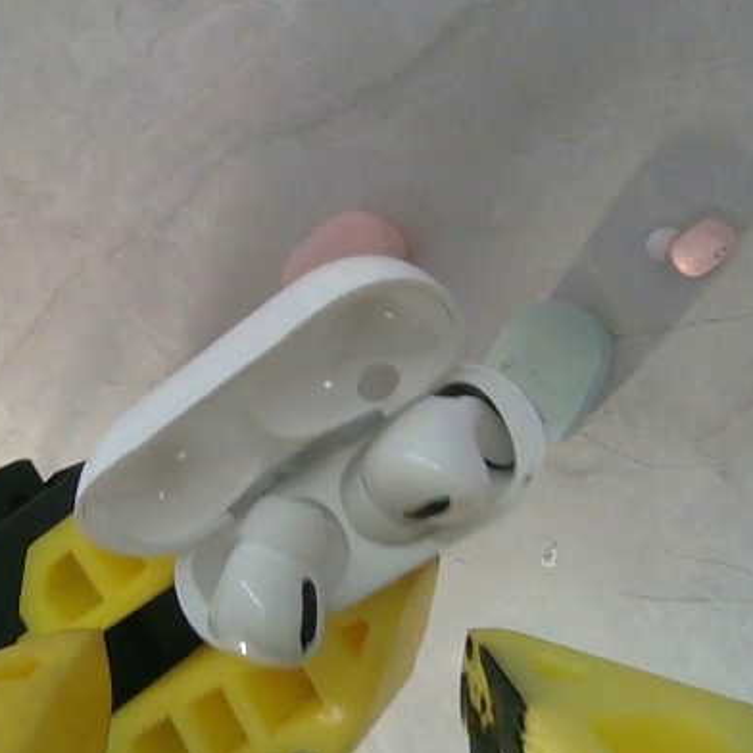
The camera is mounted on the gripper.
(1) What's the biggest dimension of the pink earbud at column 700, row 246? In meters, please. Just the number.
Solution: 0.027
(2) Width of the pink earbud at column 700, row 246 please. In meters, please. Just the number.
Solution: 0.017
(3) Planning a pinch grasp: is the white earbud at column 266, row 609 narrower than the 0.03 m finger gap? True or false?
Solution: true
(4) Which is closer to the camera if you compare the pink earbud at column 700, row 246 and the white earbud at column 266, row 609?
Solution: white earbud
(5) What would a ruler say the white earbud at column 266, row 609 is, lengthwise? In meters, please. Just the number.
Solution: 0.023
